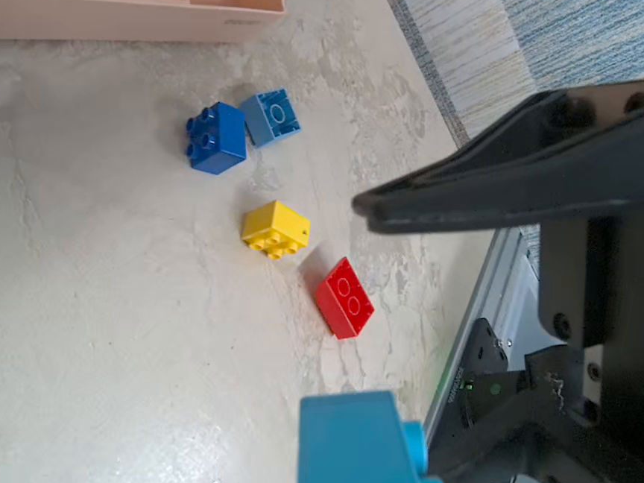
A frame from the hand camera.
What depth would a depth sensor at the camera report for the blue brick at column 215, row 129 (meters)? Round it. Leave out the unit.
0.30
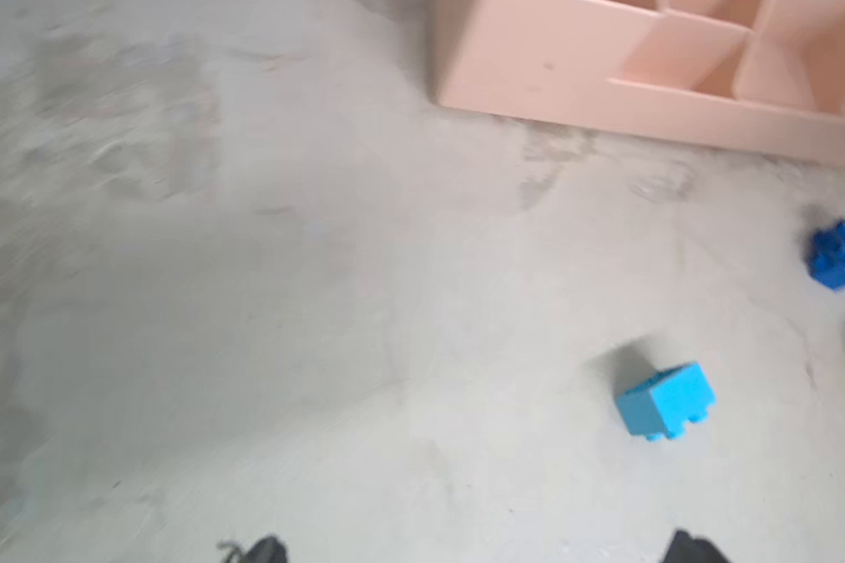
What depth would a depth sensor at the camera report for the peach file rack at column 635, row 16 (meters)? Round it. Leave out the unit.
0.23
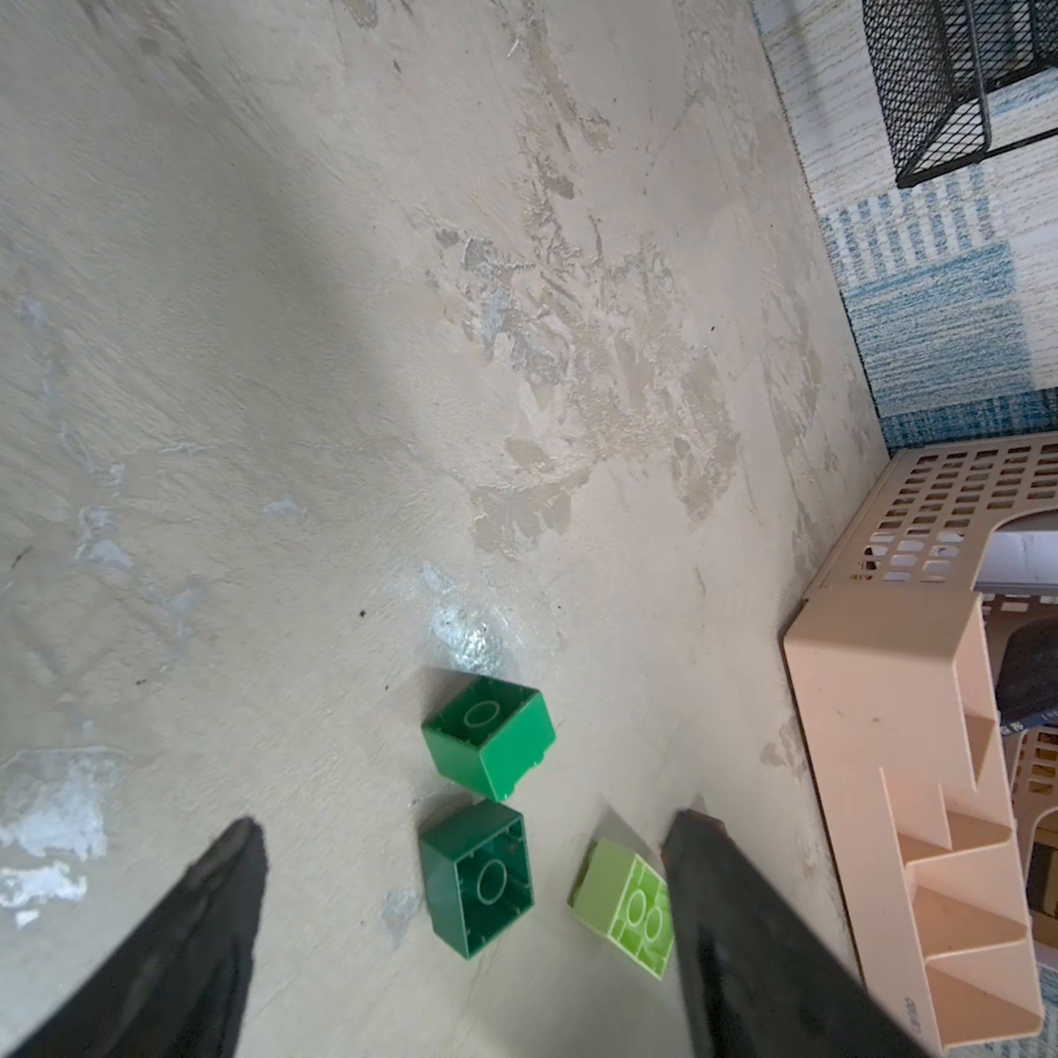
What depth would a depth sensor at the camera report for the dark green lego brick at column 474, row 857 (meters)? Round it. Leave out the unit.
0.20
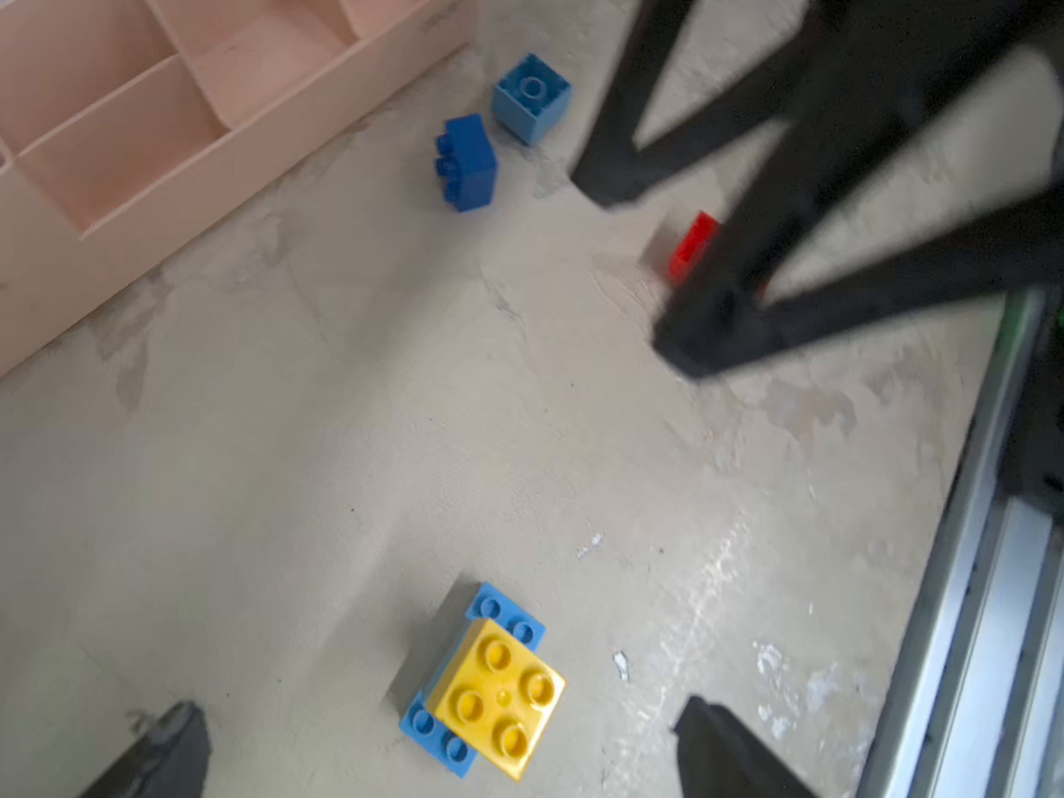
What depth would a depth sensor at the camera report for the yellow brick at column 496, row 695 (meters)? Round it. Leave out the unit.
0.17
